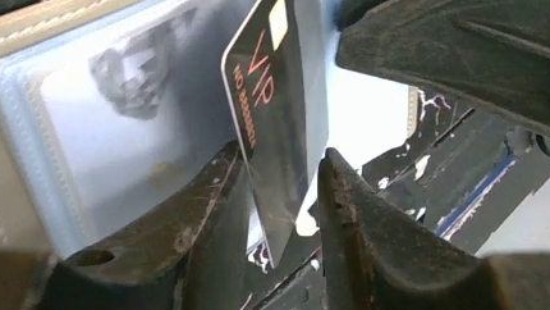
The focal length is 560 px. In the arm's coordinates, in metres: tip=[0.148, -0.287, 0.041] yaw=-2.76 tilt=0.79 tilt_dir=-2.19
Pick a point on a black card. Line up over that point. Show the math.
Black card: pixel (264, 59)
Where the gripper would land: (280, 153)
Gap right in the image ≈ -0.006 m
Gap up in the image ≈ 0.030 m
Image right, in the arm's axes = (cos(yaw), sin(yaw)) = (cos(-2.76), sin(-2.76)) = (-0.928, -0.372)
Image up, in the arm's axes = (-sin(yaw), cos(yaw)) = (0.372, -0.928)
Move = gap right × image right + gap up × image up = -0.006 × (-0.928, -0.372) + 0.030 × (0.372, -0.928) = (0.017, -0.026) m
Target = tip + move = (0.148, -0.287) + (0.017, -0.026) = (0.165, -0.313) m
Length of the move = √(0.017² + (-0.026)²) = 0.031 m
Lined up to begin with (within 0.02 m)? 0.031 ≥ 0.02, so no
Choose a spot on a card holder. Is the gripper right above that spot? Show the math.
Card holder: pixel (3, 78)
Where the gripper would land: (280, 153)
Gap right in the image ≈ -0.056 m
Gap up in the image ≈ 0.031 m
Image right, in the arm's axes = (cos(yaw), sin(yaw)) = (cos(-2.76), sin(-2.76)) = (-0.928, -0.372)
Image up, in the arm's axes = (-sin(yaw), cos(yaw)) = (0.372, -0.928)
Move = gap right × image right + gap up × image up = -0.056 × (-0.928, -0.372) + 0.031 × (0.372, -0.928) = (0.064, -0.008) m
Target = tip + move = (0.148, -0.287) + (0.064, -0.008) = (0.212, -0.295) m
Length of the move = √(0.064² + (-0.008)²) = 0.064 m
Lined up (within 0.02 m)? 0.064 ≥ 0.02, so no
